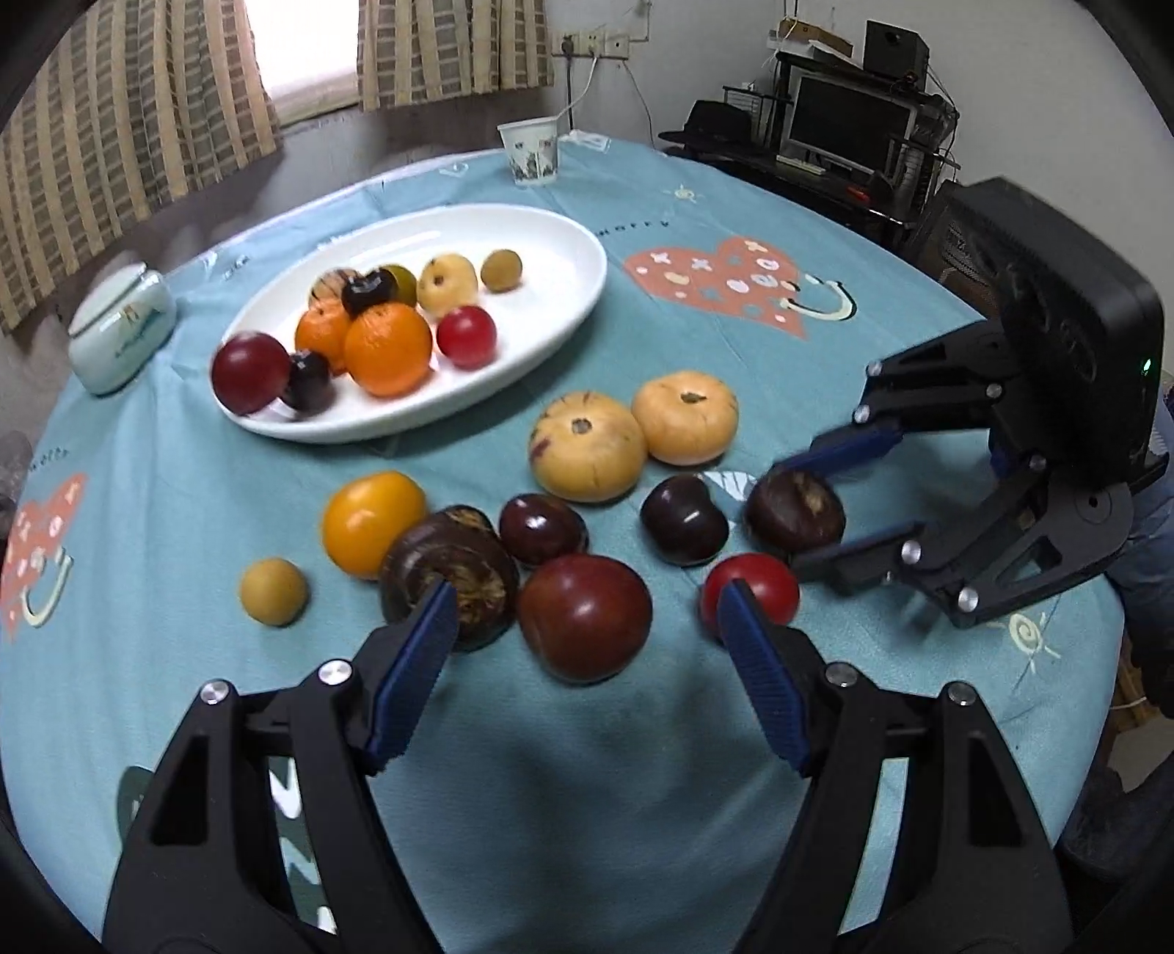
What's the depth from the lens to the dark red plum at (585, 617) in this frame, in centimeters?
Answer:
roughly 11.5 cm
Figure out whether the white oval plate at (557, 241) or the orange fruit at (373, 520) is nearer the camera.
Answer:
the orange fruit
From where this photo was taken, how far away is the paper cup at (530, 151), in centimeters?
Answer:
roughly 42.1 cm
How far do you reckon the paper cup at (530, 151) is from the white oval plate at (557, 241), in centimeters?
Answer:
roughly 24.7 cm
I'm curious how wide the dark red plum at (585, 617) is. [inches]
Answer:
roughly 1.5 in
